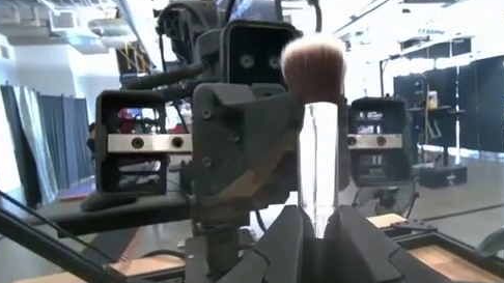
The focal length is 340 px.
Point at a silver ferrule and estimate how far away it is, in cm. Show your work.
Pixel: (318, 136)
Opposite edges: (318, 103), (318, 237)
Span in the image = 237 − 103 = 134 px
Actual span ≈ 4.0 cm
Depth = focal length × actual span ÷ span in the image = 340 × 4.0 ÷ 134 = 10.1 cm
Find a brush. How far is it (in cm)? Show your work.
Pixel: (313, 54)
Opposite edges: (313, 35), (313, 223)
Span in the image = 223 − 35 = 188 px
Actual span ≈ 5.6 cm
Depth = focal length × actual span ÷ span in the image = 340 × 5.6 ÷ 188 = 10.1 cm
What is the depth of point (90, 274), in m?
0.45
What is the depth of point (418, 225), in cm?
63.2
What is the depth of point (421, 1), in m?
4.47
